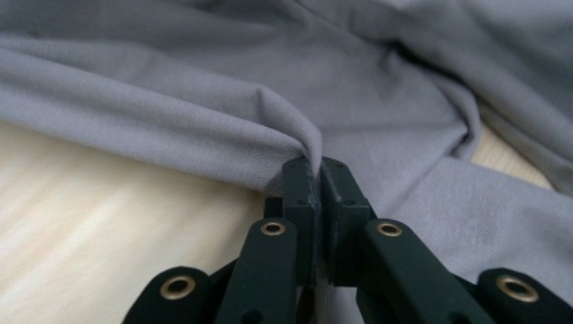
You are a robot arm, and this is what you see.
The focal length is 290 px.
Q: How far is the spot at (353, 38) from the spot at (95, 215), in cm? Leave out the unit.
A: 16.2
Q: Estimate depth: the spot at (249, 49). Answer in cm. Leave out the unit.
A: 16.2
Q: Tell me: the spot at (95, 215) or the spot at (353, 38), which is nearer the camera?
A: spot at (95, 215)
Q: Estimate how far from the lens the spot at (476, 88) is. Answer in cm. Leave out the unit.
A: 16.3
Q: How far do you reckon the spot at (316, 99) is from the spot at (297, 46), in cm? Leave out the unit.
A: 3.6
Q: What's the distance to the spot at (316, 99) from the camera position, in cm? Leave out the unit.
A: 15.4
